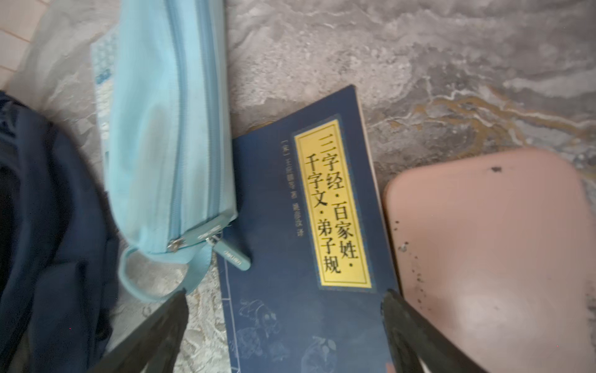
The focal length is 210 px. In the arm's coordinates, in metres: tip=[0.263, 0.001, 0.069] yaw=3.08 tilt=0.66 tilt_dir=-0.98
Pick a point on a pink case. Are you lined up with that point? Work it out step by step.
Pink case: at (489, 258)
Going straight down, the gripper lands at: (312, 266)
Error right in the image: about 0.086 m
Error up in the image: about 0.018 m
Image right, in the arm's axes = (cos(yaw), sin(yaw)) = (cos(3.08), sin(3.08)) = (-0.998, 0.062)
Image up, in the arm's axes = (-sin(yaw), cos(yaw)) = (-0.062, -0.998)
Move = error right * image right + error up * image up = 0.086 * (-0.998, 0.062) + 0.018 * (-0.062, -0.998) = (-0.087, -0.013) m
New position = tip + move = (0.263, 0.001) + (-0.087, -0.013) = (0.176, -0.012) m
Distance to move = sqrt((-0.087)^2 + (-0.013)^2) = 0.088 m
Lined up (within 0.02 m)? 0.088 >= 0.02, so no
